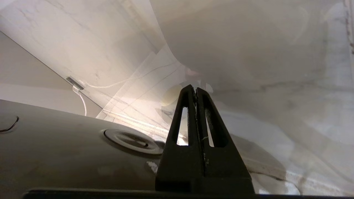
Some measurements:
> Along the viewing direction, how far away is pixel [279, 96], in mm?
169 millimetres
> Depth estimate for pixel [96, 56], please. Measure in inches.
15.4 inches
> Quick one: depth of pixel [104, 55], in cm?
36.0 centimetres
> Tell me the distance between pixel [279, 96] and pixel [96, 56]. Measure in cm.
36.4 centimetres
